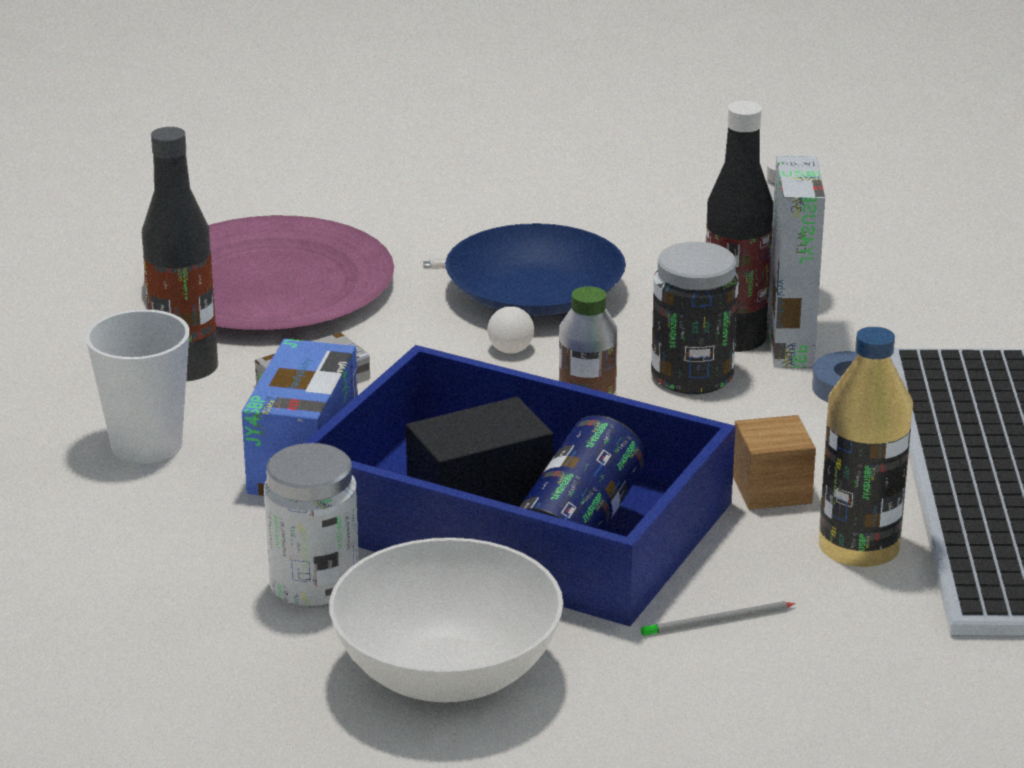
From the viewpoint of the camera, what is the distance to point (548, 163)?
269.8cm

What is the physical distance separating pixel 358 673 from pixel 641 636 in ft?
0.722

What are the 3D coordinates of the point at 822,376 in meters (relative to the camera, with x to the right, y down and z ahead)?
(0.276, -0.007, 2.263)

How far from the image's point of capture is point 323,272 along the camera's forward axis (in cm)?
247.2

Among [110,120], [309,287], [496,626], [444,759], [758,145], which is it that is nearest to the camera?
[444,759]

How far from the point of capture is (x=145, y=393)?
2.129 m

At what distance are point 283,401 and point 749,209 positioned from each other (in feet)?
1.534

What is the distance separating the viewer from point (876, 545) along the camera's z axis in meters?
2.025

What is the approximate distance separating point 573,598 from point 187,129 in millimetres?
999

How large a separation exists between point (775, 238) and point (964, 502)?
34.4 cm

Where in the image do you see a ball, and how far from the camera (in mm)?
(510,330), 2312 mm

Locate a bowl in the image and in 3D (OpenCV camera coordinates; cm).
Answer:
(533, 266), at (2.1, -11.5, 248.0)

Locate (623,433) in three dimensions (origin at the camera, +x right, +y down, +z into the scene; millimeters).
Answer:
(90, 40, 2046)

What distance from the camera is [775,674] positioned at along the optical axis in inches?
75.18

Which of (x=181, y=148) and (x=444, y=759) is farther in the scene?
(x=181, y=148)

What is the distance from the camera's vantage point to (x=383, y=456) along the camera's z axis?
7.131 feet

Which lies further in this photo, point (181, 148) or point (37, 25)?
point (37, 25)

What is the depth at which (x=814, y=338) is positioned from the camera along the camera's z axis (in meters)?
2.299

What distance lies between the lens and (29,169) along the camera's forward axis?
2687 millimetres
